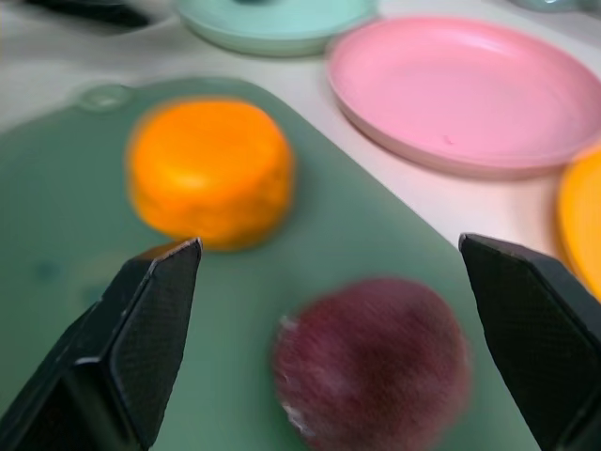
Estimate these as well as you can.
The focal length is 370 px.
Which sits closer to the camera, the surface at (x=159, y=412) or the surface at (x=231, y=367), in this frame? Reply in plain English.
The surface at (x=159, y=412) is closer.
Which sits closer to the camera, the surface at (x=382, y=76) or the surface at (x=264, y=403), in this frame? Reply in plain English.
The surface at (x=264, y=403) is closer.
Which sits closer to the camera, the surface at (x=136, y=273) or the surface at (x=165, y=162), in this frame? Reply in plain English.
The surface at (x=136, y=273) is closer.
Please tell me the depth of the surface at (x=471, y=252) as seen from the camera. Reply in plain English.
Maybe 9.5 cm.
